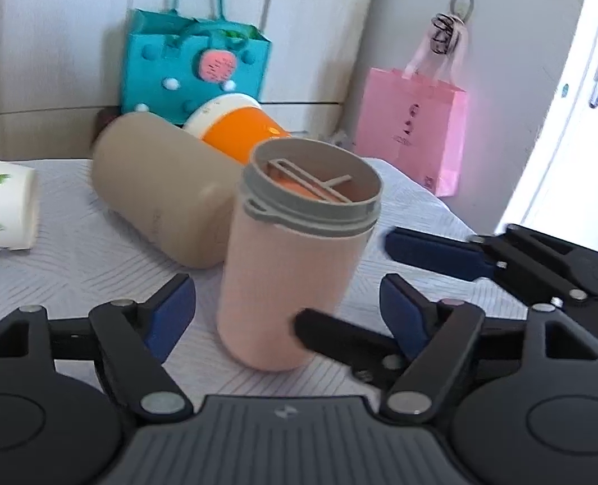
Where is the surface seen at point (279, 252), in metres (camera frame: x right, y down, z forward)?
(-0.008, 0.004, 0.165)

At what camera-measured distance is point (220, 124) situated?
0.992ft

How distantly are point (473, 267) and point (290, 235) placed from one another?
0.089 meters

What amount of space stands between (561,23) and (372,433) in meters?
0.896

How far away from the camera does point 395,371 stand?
0.429ft

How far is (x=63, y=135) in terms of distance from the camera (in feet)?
2.759

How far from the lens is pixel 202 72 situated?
2.394ft

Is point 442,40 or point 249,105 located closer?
point 249,105

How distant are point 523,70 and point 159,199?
82.0cm

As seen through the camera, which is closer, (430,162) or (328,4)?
(430,162)

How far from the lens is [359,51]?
1169mm

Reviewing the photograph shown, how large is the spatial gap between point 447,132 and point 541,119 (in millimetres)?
215

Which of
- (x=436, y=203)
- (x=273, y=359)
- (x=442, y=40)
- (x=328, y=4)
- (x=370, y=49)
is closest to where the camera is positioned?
(x=273, y=359)

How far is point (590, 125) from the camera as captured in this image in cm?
79.2

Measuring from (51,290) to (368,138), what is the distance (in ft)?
3.161

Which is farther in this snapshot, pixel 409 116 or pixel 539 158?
pixel 409 116

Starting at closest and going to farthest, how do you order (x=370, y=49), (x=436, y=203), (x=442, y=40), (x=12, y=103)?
(x=436, y=203) < (x=12, y=103) < (x=442, y=40) < (x=370, y=49)

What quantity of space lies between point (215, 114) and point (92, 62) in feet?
2.218

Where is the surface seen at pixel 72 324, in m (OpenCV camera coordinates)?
(-0.053, 0.021, 0.088)

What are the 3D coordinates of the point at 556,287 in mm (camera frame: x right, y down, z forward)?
(107, 22, 152)

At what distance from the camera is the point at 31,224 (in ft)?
0.744

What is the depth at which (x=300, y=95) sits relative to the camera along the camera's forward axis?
114.8 centimetres

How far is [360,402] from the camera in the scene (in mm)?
65
